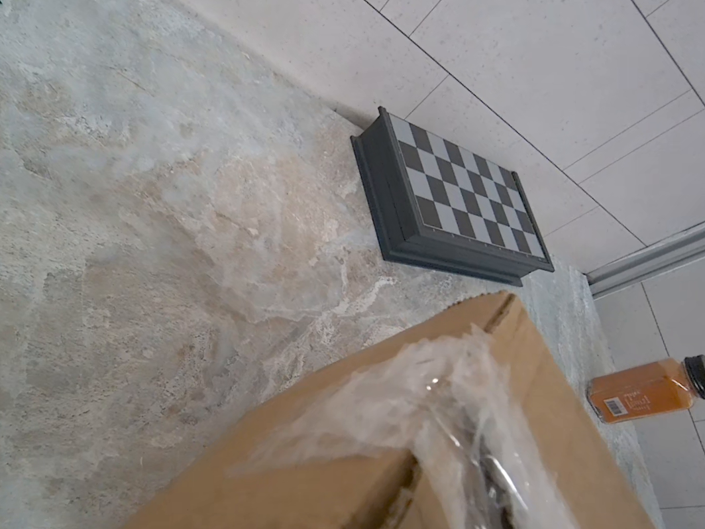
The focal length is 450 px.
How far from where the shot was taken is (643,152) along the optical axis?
0.620 metres

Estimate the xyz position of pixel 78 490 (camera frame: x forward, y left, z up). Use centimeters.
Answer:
(16.5, 12.0, -9.3)

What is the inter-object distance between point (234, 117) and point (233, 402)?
21.3cm

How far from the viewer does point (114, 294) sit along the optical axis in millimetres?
219

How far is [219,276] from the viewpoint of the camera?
27.5cm

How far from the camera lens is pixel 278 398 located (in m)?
0.256

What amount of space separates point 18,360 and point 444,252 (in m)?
0.358

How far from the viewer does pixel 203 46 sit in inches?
14.33

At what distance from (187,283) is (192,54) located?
0.616 ft

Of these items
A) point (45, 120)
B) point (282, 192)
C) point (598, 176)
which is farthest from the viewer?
point (598, 176)

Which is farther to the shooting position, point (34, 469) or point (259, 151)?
point (259, 151)

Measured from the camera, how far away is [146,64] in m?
0.311

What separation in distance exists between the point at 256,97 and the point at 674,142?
48.7 centimetres

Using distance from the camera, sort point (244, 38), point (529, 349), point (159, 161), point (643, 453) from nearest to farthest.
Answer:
1. point (529, 349)
2. point (159, 161)
3. point (244, 38)
4. point (643, 453)

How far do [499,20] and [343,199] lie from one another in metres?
0.203

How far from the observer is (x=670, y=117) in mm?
584

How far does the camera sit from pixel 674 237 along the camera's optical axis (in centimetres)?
75.4

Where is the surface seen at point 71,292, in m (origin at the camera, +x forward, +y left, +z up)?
(0.202, 0.142, -0.012)

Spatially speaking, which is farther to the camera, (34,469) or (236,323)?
(236,323)

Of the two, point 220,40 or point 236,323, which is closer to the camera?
point 236,323

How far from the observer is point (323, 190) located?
0.394m

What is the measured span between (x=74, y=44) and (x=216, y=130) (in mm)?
102

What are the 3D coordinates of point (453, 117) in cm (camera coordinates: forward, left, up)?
(54.0, -10.0, 14.1)
